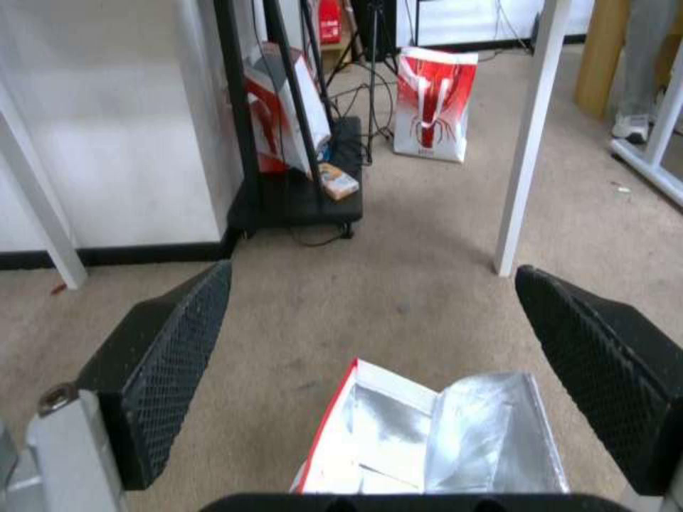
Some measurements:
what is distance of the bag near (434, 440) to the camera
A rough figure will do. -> 38 centimetres
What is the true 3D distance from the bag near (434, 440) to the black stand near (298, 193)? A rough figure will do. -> 85 centimetres
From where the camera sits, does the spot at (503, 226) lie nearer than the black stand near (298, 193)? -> yep
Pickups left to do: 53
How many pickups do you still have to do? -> I still have 53 pickups to do.
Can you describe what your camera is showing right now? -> Between two black gripper pads I see an open bag with a shiny silver lining, with a black rack, a tripod and a red-and-white bag farther back in the room.
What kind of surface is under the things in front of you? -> A beige carpeted floor
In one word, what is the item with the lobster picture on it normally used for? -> Carrying
